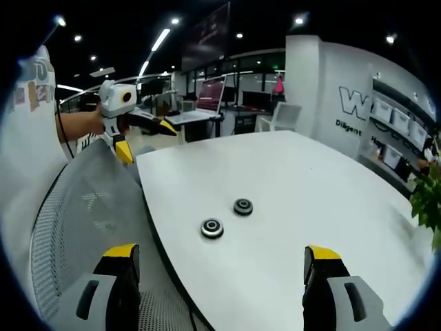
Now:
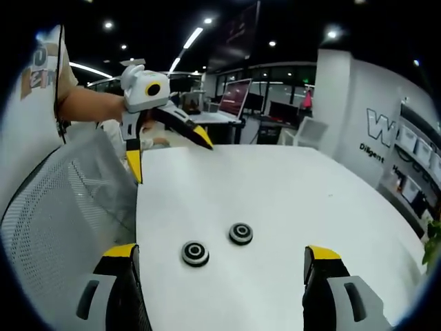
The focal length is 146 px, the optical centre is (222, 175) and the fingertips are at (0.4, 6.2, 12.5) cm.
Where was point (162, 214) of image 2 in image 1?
[172, 203]
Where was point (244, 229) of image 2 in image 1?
[245, 202]
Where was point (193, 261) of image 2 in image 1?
[212, 234]
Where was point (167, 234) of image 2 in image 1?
[183, 217]
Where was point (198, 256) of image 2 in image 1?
[215, 229]
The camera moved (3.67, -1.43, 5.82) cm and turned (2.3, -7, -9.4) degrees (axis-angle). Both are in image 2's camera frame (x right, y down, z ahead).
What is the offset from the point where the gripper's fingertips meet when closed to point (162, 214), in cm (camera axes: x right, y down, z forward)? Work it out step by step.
In image 1: (172, 203)
Lens distortion: too large to triangulate
Depth ≈ 27.6 cm
Right of the camera ≈ -12.3 cm
Down from the camera ≈ 8.0 cm
Offset = (right, down, depth) − fingertips = (-12.3, 8.0, 27.6) − (0.4, 6.2, 12.5) = (-12.7, 1.8, 15.1) cm
Would the fingertips close on that exact spot? no
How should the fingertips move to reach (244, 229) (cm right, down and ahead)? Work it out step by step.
In image 1: (245, 202)
Lens distortion: too large to triangulate
Depth ≈ 25.0 cm
Right of the camera ≈ 4.0 cm
Down from the camera ≈ 9.8 cm
Offset = (right, down, depth) − fingertips = (4.0, 9.8, 25.0) − (0.4, 6.2, 12.5) = (3.6, 3.6, 12.5) cm
Would the fingertips close on that exact spot? no
